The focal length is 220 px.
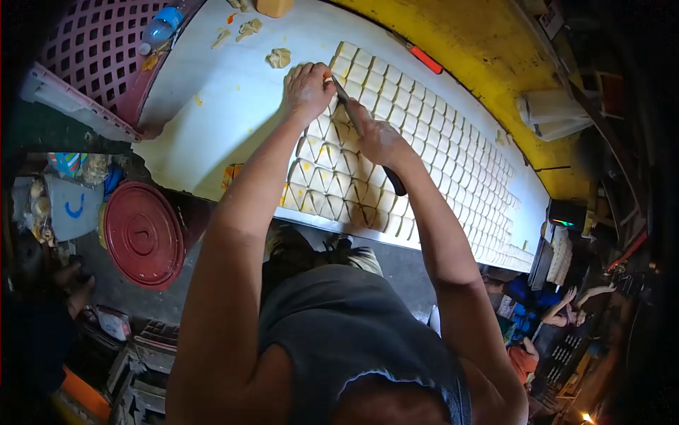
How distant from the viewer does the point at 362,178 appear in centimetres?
47.9

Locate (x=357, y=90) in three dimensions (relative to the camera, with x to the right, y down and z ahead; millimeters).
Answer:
(60, -282, 429)

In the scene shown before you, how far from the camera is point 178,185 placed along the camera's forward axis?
1.200 ft

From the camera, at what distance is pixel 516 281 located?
4.299 ft

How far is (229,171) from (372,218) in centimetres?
33.2

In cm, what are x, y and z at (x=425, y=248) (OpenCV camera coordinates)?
(16.0, 5.4, 33.6)

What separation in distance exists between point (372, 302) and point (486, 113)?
796 millimetres

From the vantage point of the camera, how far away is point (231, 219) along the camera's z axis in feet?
0.859

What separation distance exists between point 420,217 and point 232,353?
318mm

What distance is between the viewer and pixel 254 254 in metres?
0.261

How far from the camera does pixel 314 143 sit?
43.4 cm

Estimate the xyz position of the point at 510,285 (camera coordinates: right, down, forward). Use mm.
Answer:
(1542, 594, 1310)

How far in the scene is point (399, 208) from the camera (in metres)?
0.527

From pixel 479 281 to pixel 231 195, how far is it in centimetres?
40.0

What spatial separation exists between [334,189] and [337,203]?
3.2 cm

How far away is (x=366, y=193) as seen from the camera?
490mm

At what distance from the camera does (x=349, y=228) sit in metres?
0.507

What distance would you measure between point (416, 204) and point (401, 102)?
309 millimetres
